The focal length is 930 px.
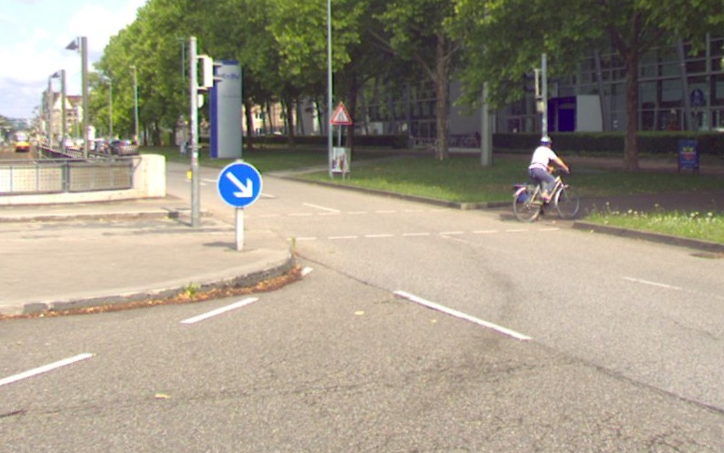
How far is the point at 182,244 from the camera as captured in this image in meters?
16.8

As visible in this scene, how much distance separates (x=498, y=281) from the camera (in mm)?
12952

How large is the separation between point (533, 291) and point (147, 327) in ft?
17.6

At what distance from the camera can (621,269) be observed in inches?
559

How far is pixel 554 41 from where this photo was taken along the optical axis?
1054 inches

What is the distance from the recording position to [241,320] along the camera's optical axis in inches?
365

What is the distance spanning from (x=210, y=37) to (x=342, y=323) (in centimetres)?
5758

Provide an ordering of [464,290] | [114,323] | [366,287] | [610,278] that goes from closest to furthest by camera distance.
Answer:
[114,323], [366,287], [464,290], [610,278]

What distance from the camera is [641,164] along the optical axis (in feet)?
133

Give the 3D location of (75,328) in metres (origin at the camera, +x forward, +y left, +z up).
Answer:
(8.81, 2.54, -0.87)

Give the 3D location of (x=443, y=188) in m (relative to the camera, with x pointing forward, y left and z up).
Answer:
(31.37, -2.79, 1.24)

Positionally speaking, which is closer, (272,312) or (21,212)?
(272,312)

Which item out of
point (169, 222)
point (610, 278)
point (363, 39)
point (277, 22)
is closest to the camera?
point (610, 278)

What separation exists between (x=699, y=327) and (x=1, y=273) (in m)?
8.26

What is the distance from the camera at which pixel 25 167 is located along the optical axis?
19986mm

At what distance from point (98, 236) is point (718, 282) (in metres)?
11.0

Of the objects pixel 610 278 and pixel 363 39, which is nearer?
pixel 610 278

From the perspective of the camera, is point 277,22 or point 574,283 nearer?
point 574,283

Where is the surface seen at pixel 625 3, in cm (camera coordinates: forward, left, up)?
(2364, -693, 569)

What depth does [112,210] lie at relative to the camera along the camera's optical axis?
21.0 m

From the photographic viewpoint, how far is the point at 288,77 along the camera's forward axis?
5283cm

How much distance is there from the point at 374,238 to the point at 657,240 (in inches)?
211

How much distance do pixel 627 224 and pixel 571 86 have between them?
21.1ft
